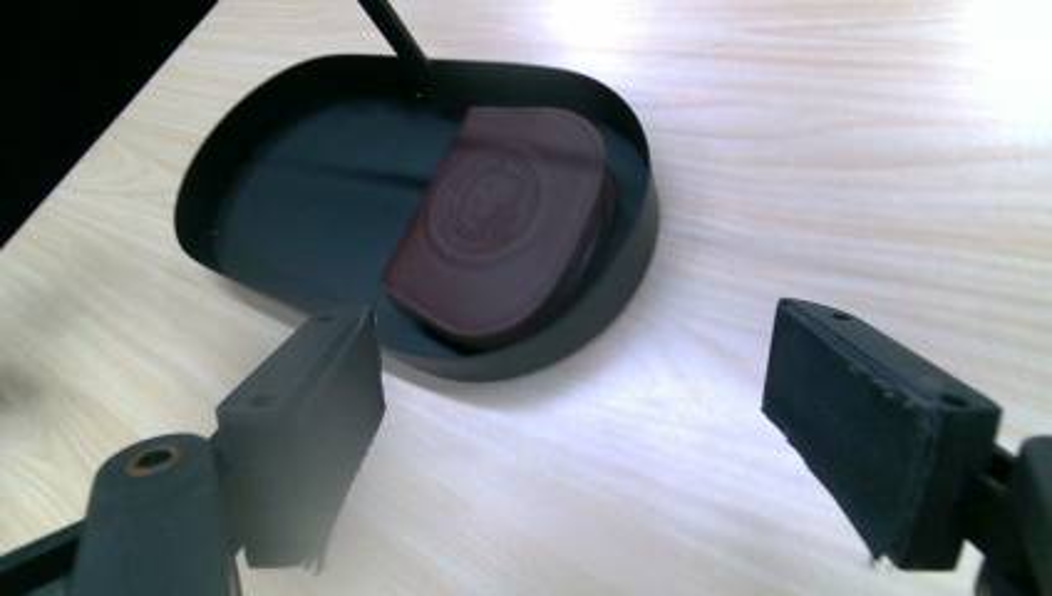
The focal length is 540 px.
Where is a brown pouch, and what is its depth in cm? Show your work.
Location: (494, 254)
Endpoints: (451, 338), (569, 113)
Span in the image = sqrt((569 - 451)^2 + (338 - 113)^2) = 254 px
Real span: about 10.8 cm
Depth = focal length * real span / span in the image = 540 * 10.8 / 254 = 23.0 cm
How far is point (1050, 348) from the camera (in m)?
0.166
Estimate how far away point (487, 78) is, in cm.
28.1
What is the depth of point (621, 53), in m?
0.290
